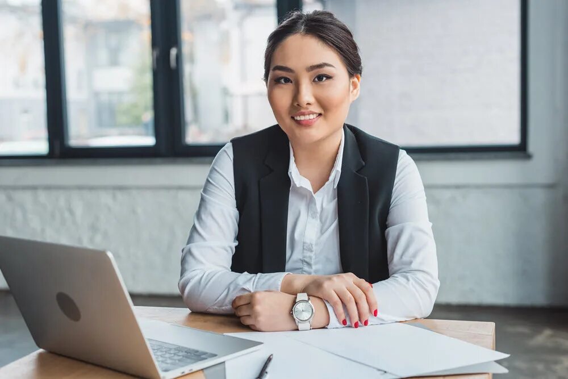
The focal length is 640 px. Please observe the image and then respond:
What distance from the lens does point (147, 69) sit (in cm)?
415

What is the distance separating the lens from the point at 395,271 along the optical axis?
1489 mm

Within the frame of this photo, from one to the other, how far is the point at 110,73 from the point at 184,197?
0.99 m

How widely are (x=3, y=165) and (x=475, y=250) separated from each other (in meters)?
3.09

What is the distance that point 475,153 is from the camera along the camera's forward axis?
371 centimetres

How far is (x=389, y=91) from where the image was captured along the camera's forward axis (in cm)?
383

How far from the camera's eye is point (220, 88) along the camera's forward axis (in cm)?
410

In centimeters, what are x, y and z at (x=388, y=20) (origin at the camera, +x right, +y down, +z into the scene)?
(62, -100, 379)

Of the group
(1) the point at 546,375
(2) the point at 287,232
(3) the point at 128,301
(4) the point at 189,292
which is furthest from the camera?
(1) the point at 546,375

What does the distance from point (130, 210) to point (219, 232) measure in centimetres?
272

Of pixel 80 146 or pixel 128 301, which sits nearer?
pixel 128 301

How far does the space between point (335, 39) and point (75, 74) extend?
3192mm

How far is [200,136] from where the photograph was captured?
4.13 metres

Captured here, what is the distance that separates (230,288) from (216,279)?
0.18 ft

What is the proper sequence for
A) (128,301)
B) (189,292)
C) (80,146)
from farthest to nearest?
(80,146) → (189,292) → (128,301)

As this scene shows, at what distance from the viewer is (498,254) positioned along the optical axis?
3.67 meters

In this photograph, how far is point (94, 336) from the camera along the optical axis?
925 millimetres

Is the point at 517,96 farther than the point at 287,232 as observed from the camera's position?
Yes

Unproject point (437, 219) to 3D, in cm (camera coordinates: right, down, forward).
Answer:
(90, 17, 374)

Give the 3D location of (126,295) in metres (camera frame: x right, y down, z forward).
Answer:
(-0.20, 0.14, 0.82)

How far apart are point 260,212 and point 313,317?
1.66 ft

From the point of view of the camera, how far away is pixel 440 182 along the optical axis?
3.69 metres

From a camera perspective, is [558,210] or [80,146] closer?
[558,210]
